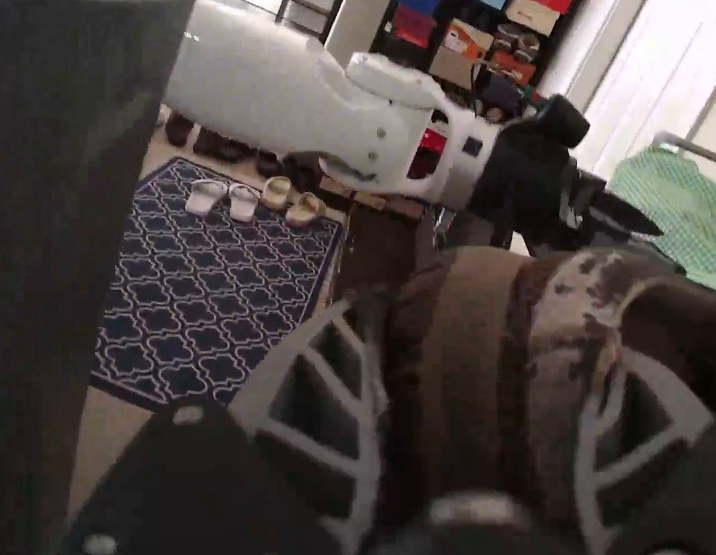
> which one closer to camera, the surface at x=229, y=498 or the surface at x=229, y=226?
the surface at x=229, y=498
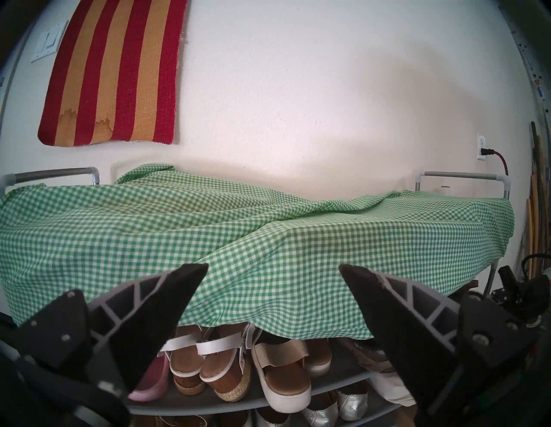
> which one closer to camera, the surface at x=465, y=130 or the surface at x=290, y=83?
the surface at x=290, y=83
